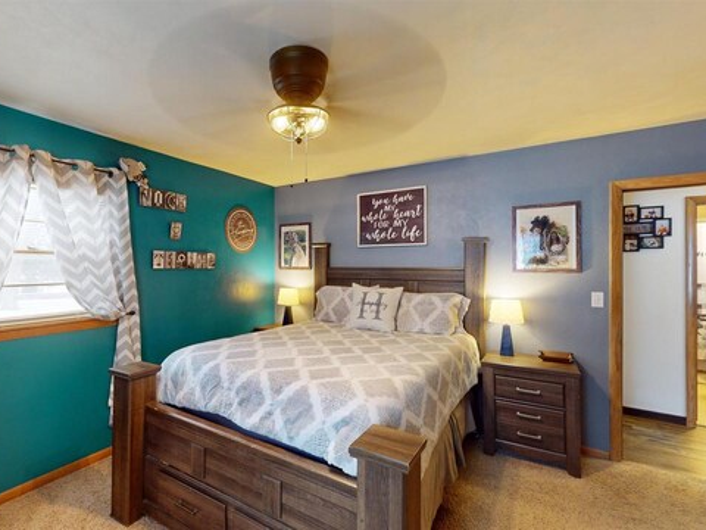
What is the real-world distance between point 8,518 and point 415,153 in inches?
149

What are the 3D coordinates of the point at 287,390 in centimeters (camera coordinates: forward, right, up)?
(165, -32, -59)

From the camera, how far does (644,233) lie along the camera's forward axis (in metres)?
3.82

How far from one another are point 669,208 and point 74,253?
16.6ft

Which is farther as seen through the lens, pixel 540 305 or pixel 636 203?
pixel 636 203

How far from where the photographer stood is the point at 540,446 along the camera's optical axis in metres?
2.72

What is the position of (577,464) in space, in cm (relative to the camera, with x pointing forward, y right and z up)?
(262, 146, -133)

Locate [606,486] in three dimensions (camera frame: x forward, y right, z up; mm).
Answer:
(2550, 1598, -1427)

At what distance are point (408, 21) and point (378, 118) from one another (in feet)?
3.06

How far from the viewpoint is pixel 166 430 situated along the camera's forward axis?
1.82 m

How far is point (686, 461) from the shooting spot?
116 inches

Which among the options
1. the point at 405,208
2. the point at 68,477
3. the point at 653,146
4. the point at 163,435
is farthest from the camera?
the point at 405,208

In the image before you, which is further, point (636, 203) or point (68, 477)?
point (636, 203)

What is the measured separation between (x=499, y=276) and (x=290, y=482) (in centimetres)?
248

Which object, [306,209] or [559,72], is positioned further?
[306,209]

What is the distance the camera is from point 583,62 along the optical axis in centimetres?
191

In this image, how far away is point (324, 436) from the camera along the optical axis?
4.89 ft

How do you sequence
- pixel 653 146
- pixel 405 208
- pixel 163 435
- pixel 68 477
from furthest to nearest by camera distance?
pixel 405 208 → pixel 653 146 → pixel 68 477 → pixel 163 435

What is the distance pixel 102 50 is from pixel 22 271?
1599mm

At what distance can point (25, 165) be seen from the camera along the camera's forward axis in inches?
78.0

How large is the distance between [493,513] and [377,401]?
124 centimetres

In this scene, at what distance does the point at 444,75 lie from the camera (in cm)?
194

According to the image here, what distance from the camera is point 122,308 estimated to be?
2526 mm
